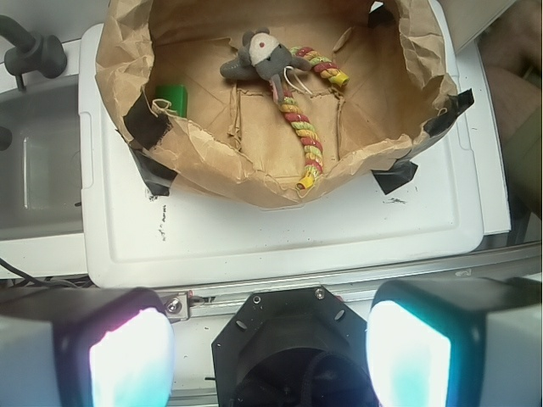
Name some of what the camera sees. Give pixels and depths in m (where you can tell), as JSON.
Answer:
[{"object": "donkey", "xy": [257, 58], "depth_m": 0.251}, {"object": "rope", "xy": [303, 140]}]

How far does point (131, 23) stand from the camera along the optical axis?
18.8cm

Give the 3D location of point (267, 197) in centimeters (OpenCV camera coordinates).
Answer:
(0.6, -0.6, 16.4)

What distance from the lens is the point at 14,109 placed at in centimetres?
33.0

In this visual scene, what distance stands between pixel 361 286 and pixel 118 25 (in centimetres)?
30.4

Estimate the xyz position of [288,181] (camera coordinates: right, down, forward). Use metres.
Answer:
(0.030, -0.026, 0.283)

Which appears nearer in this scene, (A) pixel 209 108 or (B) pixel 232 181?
(B) pixel 232 181

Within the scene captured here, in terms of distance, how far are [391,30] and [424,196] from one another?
0.172 meters

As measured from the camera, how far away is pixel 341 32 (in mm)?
288

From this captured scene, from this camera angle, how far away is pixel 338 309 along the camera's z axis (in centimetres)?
25.2

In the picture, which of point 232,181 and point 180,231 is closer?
point 232,181

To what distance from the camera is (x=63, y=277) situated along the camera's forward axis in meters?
0.298

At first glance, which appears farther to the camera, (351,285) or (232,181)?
(351,285)

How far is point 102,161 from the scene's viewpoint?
0.293m

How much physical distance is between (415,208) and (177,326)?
0.897 ft

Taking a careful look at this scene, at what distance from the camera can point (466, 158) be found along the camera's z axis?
28.6 cm

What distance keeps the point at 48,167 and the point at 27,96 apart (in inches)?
3.62

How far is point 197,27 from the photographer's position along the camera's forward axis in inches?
11.34
